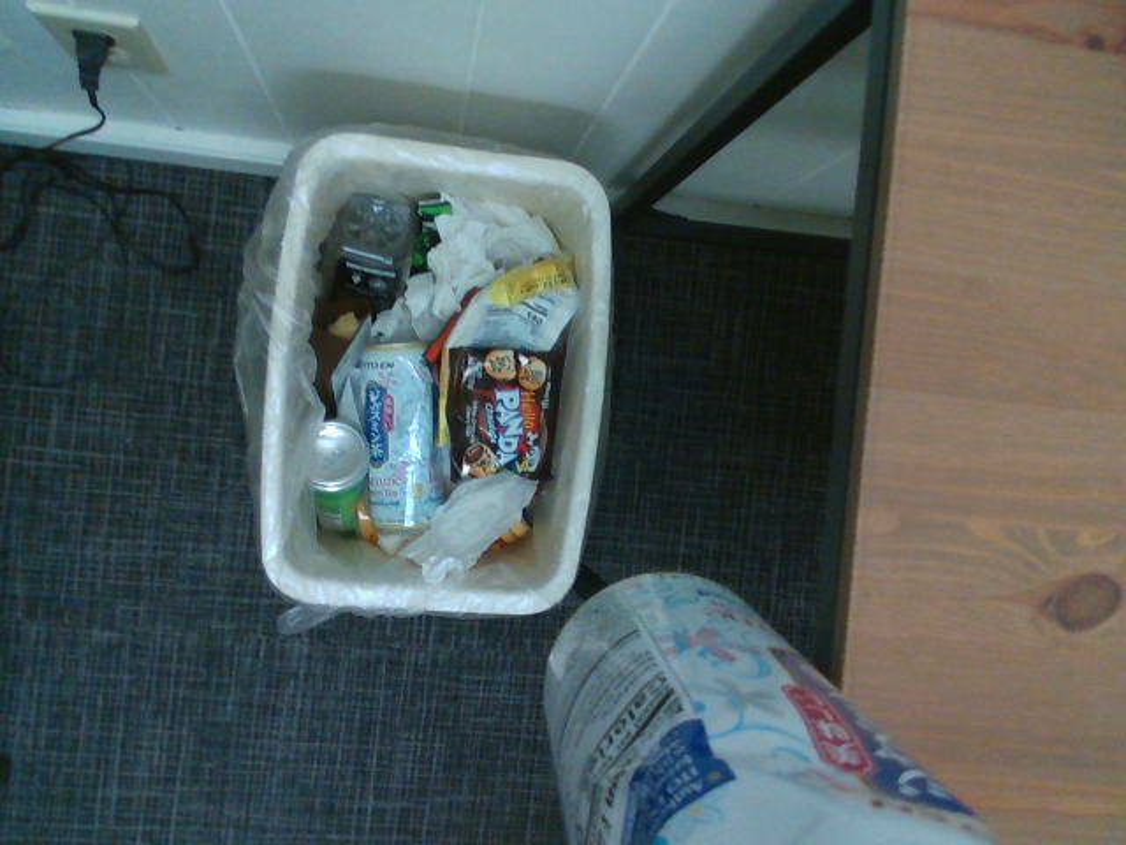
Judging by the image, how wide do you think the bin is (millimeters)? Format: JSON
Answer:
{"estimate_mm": 252}
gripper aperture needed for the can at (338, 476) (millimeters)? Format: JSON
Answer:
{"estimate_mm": 36}
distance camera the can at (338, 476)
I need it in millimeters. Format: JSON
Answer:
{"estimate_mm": 769}
